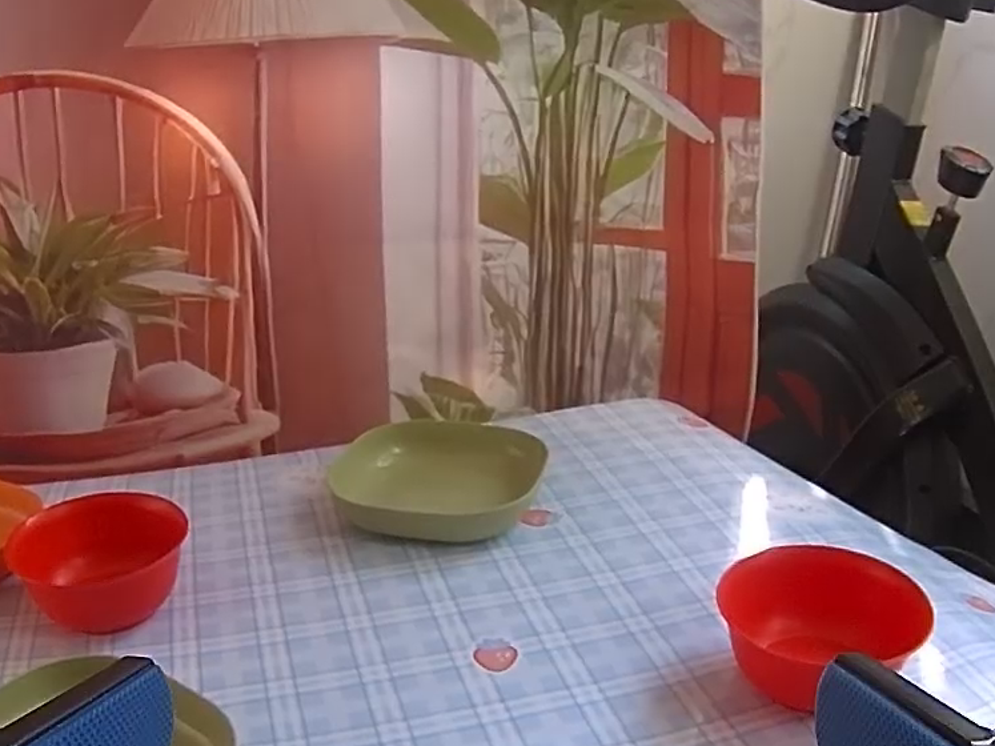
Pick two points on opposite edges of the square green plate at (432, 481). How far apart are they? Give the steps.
Real span: about 15.1 cm
Edge pixels: (326, 473), (536, 487)
Apparent span = sqrt((536 - 326)^2 + (487 - 473)^2) = 210 px
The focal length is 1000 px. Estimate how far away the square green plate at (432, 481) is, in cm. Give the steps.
Depth = focal length * real span / apparent span = 1000 * 15.1 / 210 = 71.9 cm
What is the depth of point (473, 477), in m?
0.743
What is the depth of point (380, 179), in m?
0.904
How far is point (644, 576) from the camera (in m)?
0.624
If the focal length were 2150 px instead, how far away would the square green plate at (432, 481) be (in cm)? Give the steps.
Depth = focal length * real span / apparent span = 2150 * 15.1 / 210 = 154.6 cm
